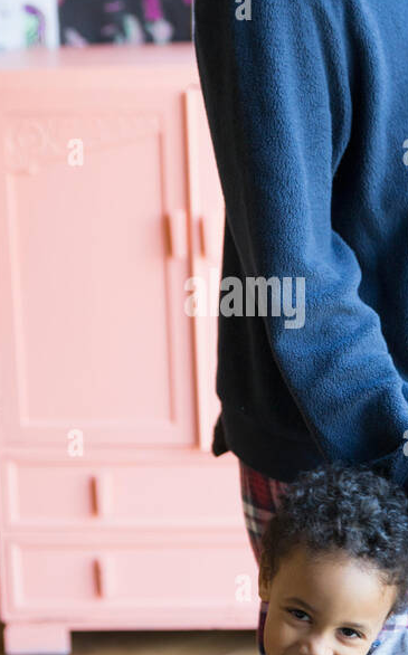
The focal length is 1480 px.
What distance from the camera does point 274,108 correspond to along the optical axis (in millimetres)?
1178

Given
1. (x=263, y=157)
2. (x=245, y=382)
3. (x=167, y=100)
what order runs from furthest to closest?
(x=167, y=100) > (x=245, y=382) > (x=263, y=157)

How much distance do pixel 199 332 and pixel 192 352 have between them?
0.05 meters

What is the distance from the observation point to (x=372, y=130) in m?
1.24

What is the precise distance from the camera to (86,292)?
3142mm

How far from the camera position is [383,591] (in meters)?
1.27

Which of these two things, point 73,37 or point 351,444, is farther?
point 73,37

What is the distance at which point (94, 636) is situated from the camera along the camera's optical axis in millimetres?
3427

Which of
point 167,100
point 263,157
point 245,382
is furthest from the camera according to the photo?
point 167,100

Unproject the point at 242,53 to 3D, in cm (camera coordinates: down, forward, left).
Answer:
(-22, 118, -3)

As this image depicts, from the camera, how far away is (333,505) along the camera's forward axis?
123cm

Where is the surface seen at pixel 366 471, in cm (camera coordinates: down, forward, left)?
(12, 122, -13)

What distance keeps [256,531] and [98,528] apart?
5.86 ft

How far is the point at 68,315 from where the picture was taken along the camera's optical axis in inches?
124

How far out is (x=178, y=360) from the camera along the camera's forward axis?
315cm

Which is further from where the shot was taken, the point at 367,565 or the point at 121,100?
the point at 121,100

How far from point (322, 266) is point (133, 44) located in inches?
92.4

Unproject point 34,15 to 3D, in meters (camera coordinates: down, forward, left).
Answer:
(-0.73, 3.47, 0.39)

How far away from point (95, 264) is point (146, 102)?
0.36m

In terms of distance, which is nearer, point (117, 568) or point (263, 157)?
point (263, 157)

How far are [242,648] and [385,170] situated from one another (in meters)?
2.23

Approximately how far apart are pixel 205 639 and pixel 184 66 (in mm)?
1292

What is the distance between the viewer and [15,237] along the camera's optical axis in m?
3.13
